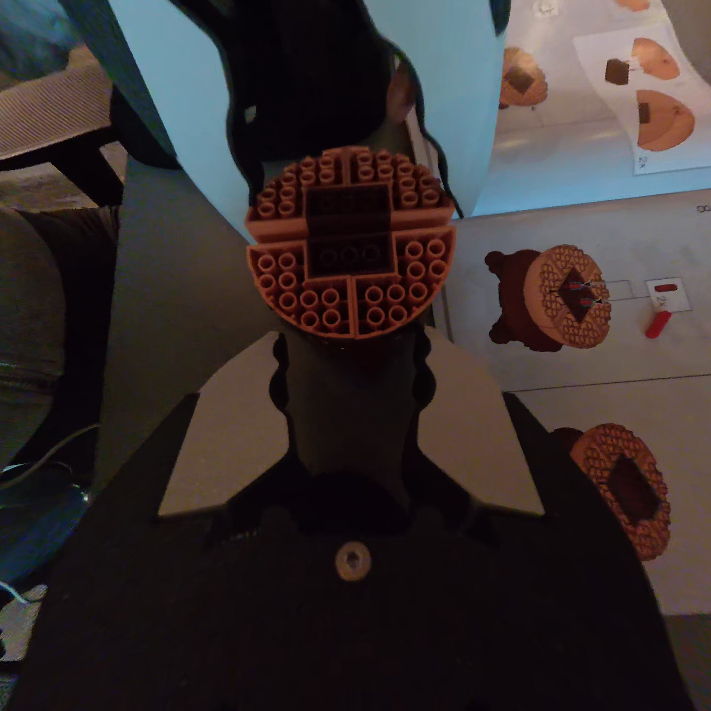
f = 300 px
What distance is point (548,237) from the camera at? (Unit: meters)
~0.166 m
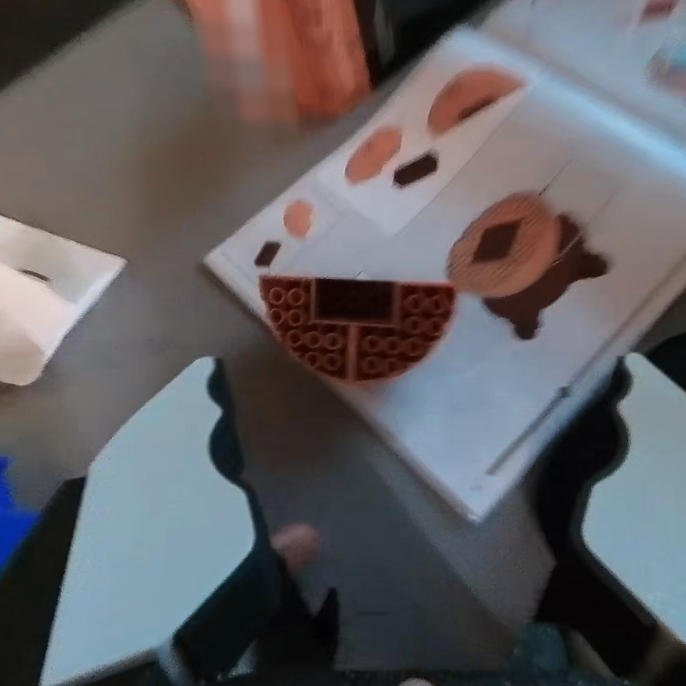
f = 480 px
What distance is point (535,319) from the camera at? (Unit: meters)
~0.194 m
